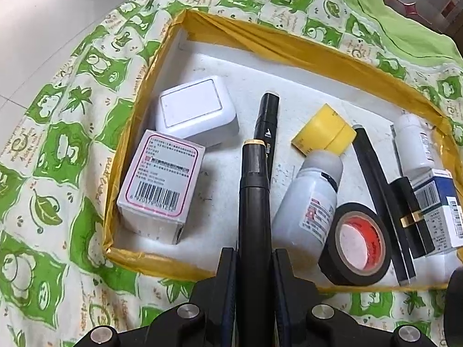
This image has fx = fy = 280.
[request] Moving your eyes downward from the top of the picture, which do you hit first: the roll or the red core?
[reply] The red core.
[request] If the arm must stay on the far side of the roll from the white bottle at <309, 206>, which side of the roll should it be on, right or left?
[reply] Right.
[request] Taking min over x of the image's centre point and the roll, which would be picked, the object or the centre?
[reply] The centre.
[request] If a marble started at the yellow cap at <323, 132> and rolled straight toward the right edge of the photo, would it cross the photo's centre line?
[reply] No.
